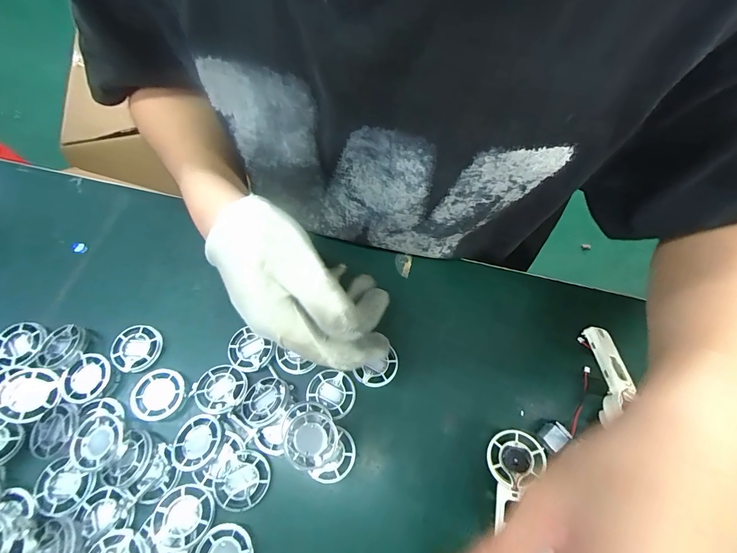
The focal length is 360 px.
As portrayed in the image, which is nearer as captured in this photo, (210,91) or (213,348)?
(210,91)

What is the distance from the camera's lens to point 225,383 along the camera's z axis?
28.9 centimetres

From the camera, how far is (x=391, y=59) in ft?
0.593

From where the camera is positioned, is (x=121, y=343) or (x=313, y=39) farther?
(x=121, y=343)

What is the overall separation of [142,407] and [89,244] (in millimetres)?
178

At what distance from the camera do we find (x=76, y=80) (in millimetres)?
951

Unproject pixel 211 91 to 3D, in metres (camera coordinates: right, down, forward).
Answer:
(-0.100, -0.117, 0.225)

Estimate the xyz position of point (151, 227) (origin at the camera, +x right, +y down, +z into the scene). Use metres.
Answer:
(-0.220, -0.049, 0.360)

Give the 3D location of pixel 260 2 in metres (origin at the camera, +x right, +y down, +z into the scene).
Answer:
(-0.054, -0.137, 0.178)

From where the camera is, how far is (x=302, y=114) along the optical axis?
223 millimetres

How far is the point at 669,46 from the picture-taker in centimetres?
16.7

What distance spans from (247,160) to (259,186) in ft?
0.090

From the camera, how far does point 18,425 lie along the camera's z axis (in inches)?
10.80

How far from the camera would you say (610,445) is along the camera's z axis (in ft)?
0.510

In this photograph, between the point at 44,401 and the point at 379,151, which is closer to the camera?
the point at 379,151

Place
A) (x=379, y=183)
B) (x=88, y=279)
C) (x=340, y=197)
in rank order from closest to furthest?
(x=379, y=183) → (x=340, y=197) → (x=88, y=279)

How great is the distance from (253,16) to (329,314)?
161 millimetres

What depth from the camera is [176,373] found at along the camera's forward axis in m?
0.294

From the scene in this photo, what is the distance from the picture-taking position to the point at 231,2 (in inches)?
7.25

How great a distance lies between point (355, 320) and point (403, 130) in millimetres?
122

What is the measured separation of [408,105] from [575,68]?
84 mm

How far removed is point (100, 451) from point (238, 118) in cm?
25.9

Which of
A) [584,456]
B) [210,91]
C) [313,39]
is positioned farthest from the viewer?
[210,91]
